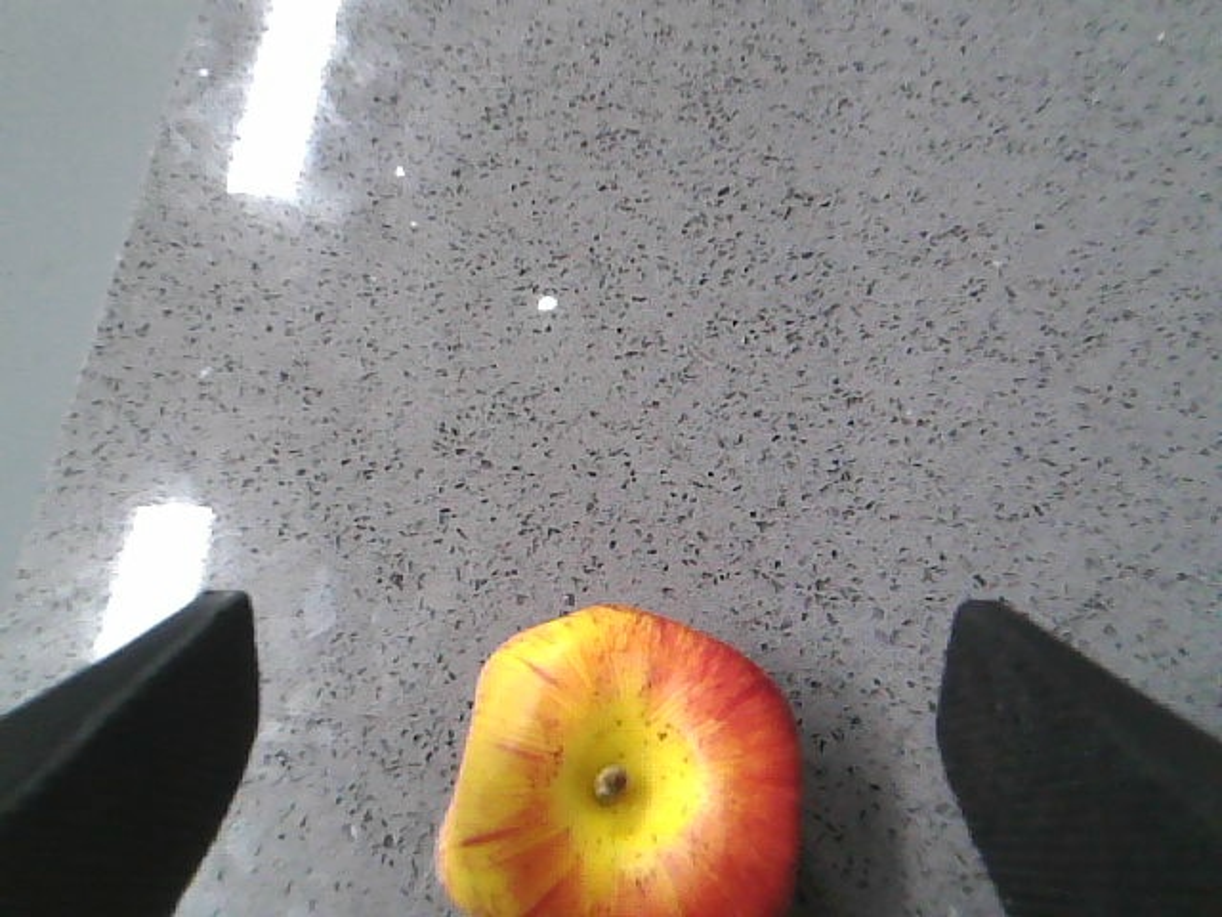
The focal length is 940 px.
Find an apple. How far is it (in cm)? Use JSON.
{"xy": [631, 782], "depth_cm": 16.6}
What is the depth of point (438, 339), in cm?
27.4
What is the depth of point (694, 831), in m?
0.159
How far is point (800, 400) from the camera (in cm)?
26.6
